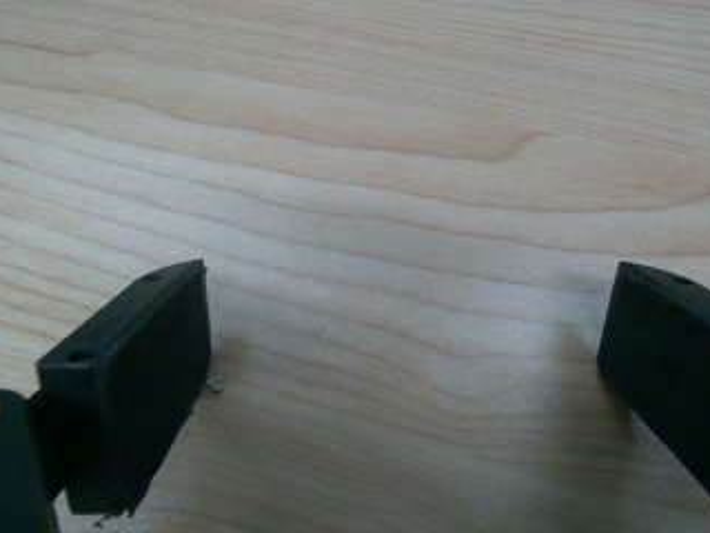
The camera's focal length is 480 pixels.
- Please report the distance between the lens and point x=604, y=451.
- 3.7 in
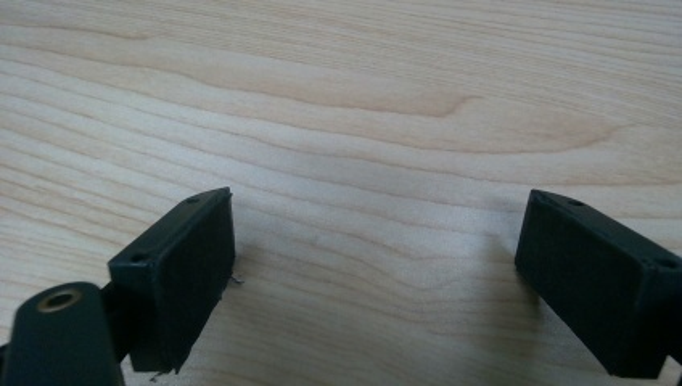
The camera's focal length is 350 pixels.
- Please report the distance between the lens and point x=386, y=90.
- 5.2 in
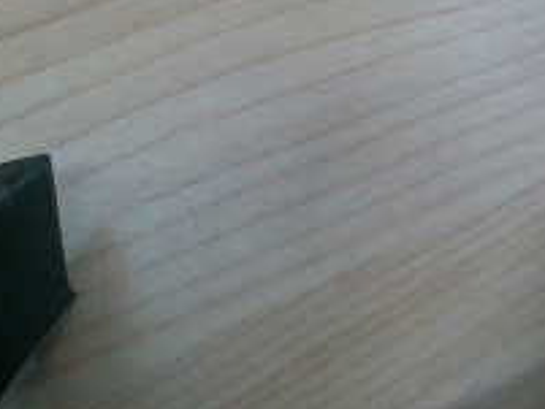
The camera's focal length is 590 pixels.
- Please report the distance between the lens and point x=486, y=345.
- 3.6 in
